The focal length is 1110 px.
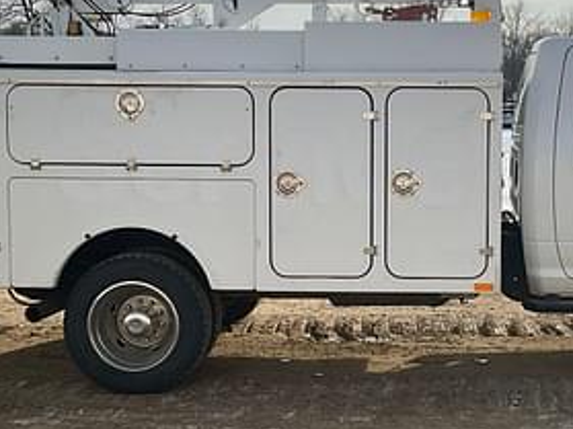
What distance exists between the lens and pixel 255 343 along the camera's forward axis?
840cm

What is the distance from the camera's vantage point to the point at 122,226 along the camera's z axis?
6.92 metres

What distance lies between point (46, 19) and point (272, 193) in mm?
2157

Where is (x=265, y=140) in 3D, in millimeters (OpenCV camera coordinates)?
(-119, -446, 6761)

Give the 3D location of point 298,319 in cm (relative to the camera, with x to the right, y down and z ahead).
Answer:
(11, 87, 923)

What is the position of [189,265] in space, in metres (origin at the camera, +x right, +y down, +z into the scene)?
(-0.59, 0.32, 7.06)

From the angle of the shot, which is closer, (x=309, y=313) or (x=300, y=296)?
(x=300, y=296)

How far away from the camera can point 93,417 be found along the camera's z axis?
21.8 feet

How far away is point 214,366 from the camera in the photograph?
25.5 feet

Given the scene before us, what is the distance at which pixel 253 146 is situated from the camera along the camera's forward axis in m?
6.78

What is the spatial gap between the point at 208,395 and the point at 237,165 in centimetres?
145

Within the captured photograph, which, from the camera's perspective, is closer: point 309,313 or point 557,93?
point 557,93

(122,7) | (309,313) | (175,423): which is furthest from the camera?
(309,313)

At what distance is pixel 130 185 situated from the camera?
6.88 meters

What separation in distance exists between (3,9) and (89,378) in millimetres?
3033

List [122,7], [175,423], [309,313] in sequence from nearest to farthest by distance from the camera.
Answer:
[175,423]
[122,7]
[309,313]

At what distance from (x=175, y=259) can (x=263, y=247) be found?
0.58m

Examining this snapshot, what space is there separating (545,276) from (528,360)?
3.14ft

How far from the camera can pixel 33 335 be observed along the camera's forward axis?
8916 millimetres

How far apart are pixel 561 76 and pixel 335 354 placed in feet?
8.54

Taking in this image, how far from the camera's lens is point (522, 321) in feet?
28.9

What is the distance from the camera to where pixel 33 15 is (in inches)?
313
